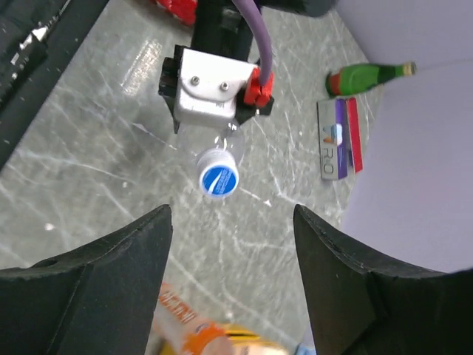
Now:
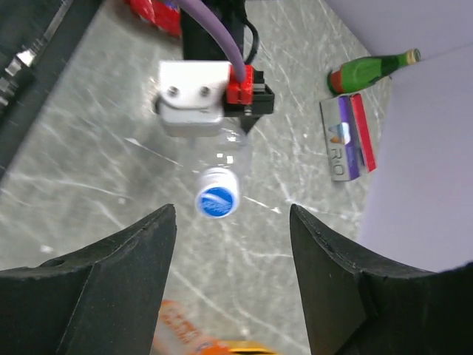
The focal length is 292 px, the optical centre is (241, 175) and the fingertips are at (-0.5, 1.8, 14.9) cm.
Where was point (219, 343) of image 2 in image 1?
[216, 325]
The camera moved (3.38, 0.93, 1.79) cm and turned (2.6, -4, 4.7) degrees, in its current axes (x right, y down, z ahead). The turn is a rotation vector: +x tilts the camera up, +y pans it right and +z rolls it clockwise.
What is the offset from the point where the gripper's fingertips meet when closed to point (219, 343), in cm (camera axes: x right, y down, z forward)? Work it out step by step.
Match in image 1: (216, 325)
Lens distortion: small
Without the rotation = (216, 325) rotated by (-2.6, 4, -4.7) degrees = (249, 343)
Parallax in x = 249 - 219 = 30 px
Pixels from centre = 249 - 241 = 8 px
Depth = (focal length * move right - pixels from centre * move ahead) / parallax = (292 * 3.38 - 8 * 1.79) / 30 = (986.96 - 14.32) / 30 = 972.64 / 30 = 32.4 cm
Right of the camera ≈ -2.5 cm
Down from the camera ≈ 18.8 cm
From the fingertips = (right, down, depth) - fingertips = (-2.5, 18.8, 32.4) - (-0.5, 1.8, 14.9) = (-2.0, 17.0, 17.5) cm
Between the fingers? no
